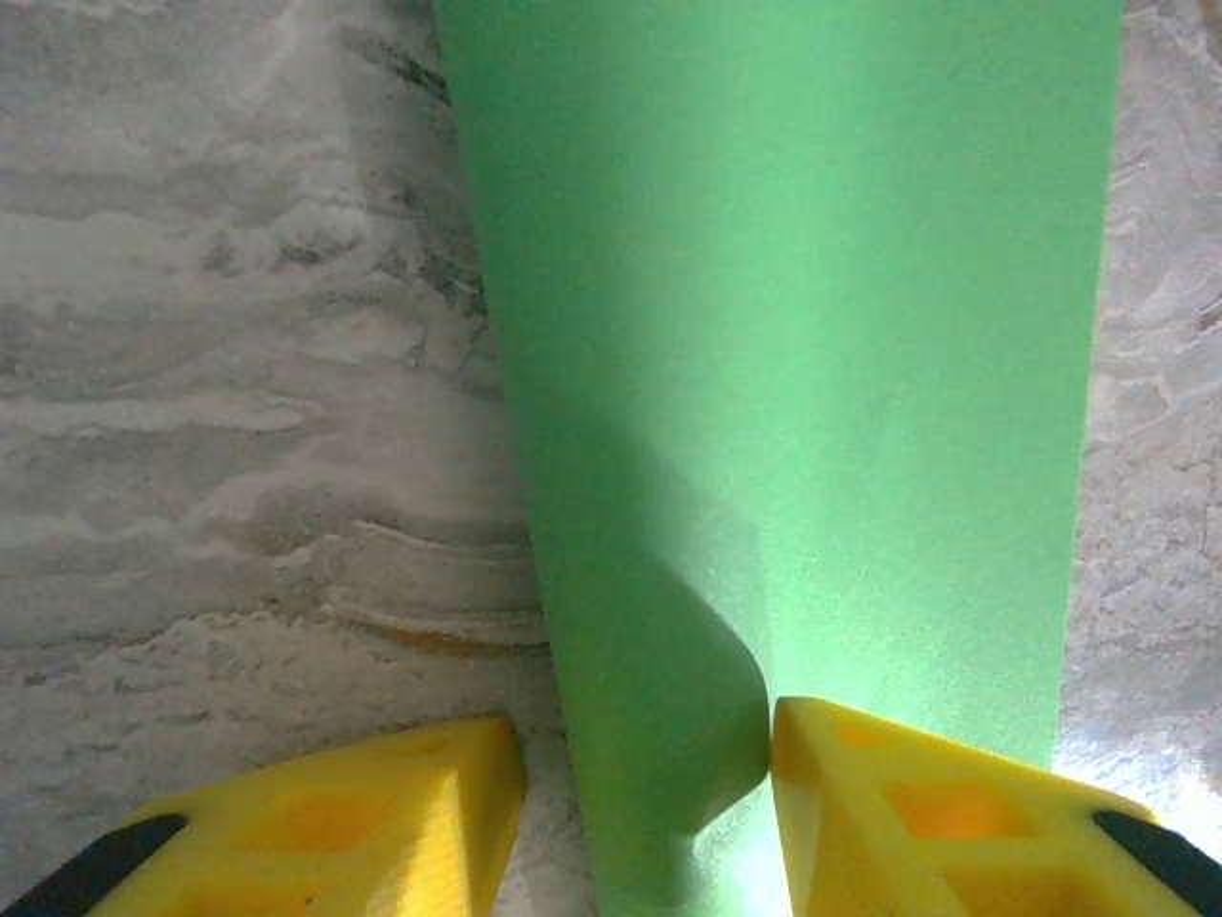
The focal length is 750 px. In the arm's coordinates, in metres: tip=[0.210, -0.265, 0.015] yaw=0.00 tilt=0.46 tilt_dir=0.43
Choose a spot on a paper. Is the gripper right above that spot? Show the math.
Paper: at (802, 344)
Going straight down, the gripper lands at: (630, 741)
Gap right in the picture ≈ 0.022 m
Gap up in the picture ≈ 0.048 m
Picture right, in the arm's axes = (cos(yaw), sin(yaw)) = (cos(0.00), sin(0.00)) = (1.000, 0.000)
Picture up, in the arm's axes = (-sin(yaw), cos(yaw)) = (0.000, 1.000)
Move = gap right · picture right + gap up · picture up = 0.022 · (1.000, 0.000) + 0.048 · (0.000, 1.000) = (0.022, 0.048) m
Goal = tip + move = (0.210, -0.265) + (0.022, 0.048) = (0.232, -0.217) m
Distance to move = √(0.022² + 0.048²) = 0.053 m
Lined up (within 0.02 m)? 0.053 ≥ 0.02, so no
